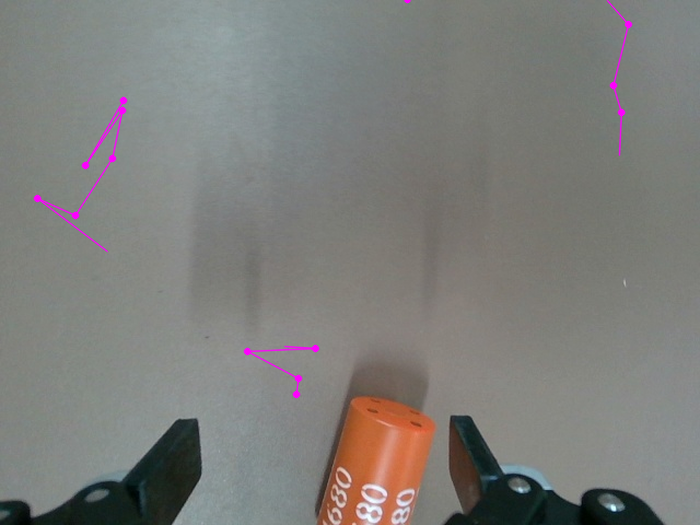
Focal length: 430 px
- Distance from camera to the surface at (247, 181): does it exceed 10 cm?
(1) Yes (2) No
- (1) Yes
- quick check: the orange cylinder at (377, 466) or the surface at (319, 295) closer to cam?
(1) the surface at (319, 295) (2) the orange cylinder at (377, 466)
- (2) the orange cylinder at (377, 466)
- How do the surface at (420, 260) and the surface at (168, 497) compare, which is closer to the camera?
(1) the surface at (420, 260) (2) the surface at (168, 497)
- (2) the surface at (168, 497)
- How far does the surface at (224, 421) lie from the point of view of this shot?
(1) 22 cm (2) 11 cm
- (1) 22 cm
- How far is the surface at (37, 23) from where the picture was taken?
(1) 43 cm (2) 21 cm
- (2) 21 cm
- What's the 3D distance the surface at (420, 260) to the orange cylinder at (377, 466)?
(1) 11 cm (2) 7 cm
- (1) 11 cm
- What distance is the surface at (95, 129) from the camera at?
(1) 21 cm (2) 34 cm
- (1) 21 cm
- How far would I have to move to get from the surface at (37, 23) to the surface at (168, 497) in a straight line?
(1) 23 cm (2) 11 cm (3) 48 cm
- (1) 23 cm
